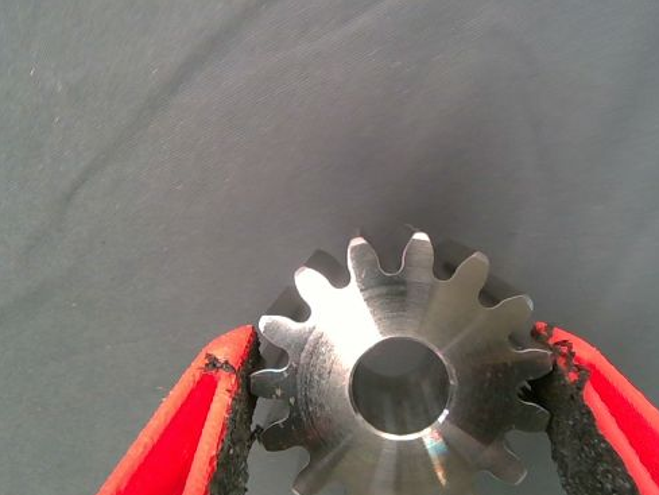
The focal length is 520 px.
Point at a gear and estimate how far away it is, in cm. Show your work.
Pixel: (410, 436)
Opposite edges: (262, 370), (519, 390)
Size in the image = sqrt((519 - 262)**2 + (390 - 370)**2) = 258 px
Real size ~ 4.1 cm
Depth = focal length * real size / size in the image = 520 * 4.1 / 258 = 8.3 cm
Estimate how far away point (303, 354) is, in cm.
8.1
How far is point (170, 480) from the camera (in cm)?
6.4
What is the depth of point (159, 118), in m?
0.14
